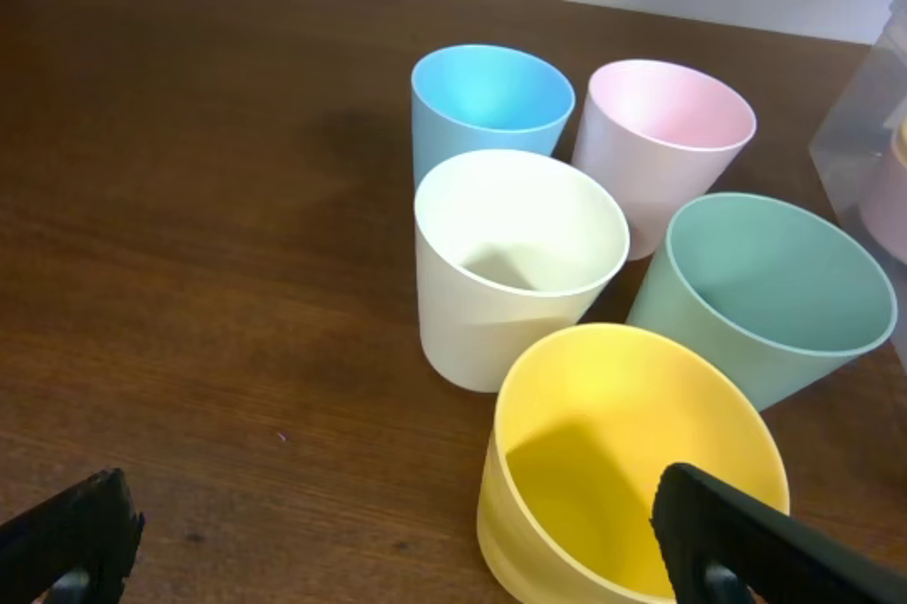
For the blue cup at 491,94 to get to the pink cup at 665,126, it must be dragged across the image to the right.
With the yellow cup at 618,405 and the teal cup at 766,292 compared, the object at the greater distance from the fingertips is the teal cup.
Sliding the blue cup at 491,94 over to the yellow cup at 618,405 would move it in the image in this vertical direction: down.
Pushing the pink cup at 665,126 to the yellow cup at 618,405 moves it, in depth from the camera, closer
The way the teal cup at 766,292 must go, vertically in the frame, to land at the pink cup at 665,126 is up.
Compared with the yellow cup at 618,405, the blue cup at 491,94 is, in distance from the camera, farther.
